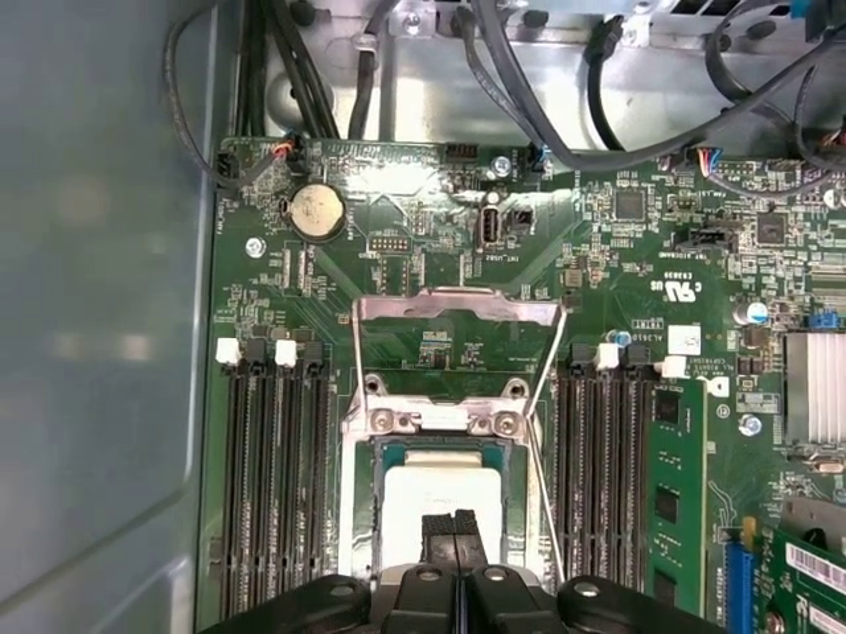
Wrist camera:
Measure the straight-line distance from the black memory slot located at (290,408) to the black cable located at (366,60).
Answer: 5.8 inches.
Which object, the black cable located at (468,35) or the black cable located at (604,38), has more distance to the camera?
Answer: The black cable located at (604,38).
